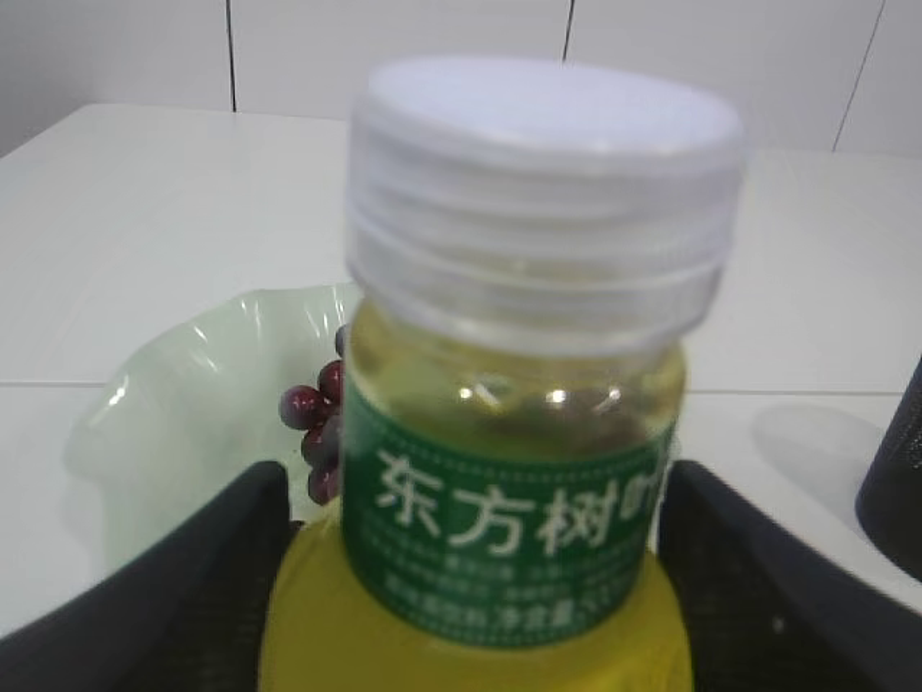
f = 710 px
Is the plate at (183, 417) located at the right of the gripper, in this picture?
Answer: No
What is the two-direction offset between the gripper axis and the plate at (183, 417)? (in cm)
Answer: Left: 11.8 centimetres; down: 6.9 centimetres.
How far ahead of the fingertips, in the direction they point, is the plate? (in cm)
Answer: Approx. 15.7 centimetres.
